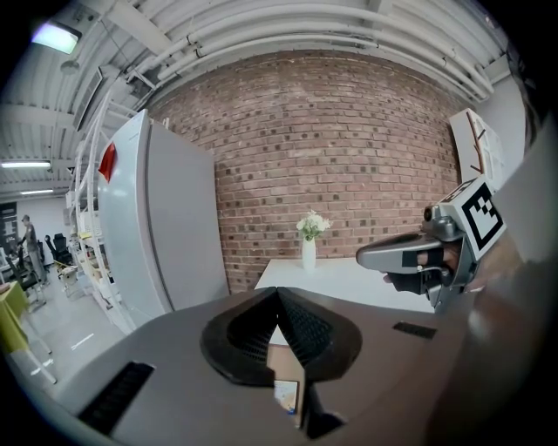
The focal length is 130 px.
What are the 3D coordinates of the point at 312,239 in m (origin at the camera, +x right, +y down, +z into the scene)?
(0.189, 0.083, 0.689)

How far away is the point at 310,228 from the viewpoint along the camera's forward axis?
0.63 metres

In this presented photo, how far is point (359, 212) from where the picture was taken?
0.79 meters

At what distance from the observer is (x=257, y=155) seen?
834 mm

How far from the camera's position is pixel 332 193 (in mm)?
803

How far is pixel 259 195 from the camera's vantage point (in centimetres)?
87.4

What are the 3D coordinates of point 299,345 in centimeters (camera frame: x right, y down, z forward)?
(1.6, 8.7, 7.3)

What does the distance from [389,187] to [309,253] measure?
2.398ft

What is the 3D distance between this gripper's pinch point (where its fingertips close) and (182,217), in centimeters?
64.2

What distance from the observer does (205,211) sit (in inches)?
28.93

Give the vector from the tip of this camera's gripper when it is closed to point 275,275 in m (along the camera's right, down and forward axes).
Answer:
(-0.015, 0.235, 0.590)

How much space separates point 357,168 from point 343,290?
0.74m

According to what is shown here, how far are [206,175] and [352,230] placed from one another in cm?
101.3

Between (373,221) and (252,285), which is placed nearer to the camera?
(373,221)

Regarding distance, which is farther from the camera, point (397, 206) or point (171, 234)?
point (397, 206)

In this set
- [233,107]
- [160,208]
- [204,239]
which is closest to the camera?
[160,208]

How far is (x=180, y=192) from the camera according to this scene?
531 mm

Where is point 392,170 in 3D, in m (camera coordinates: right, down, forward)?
(0.811, -0.377, 0.714)

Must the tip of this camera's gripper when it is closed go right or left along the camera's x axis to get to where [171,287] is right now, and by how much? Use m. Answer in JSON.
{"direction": "left", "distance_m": 0.460}

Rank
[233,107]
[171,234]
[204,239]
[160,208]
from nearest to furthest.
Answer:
[160,208], [171,234], [204,239], [233,107]

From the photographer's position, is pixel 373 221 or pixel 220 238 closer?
pixel 373 221

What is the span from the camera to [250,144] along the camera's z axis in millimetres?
829

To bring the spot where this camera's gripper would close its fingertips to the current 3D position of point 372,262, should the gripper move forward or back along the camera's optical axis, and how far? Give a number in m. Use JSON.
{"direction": "forward", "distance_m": 0.037}

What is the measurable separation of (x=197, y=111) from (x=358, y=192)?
4.816 feet

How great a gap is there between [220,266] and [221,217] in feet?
1.17

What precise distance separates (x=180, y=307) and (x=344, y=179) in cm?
115.9

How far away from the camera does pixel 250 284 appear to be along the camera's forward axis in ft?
3.26
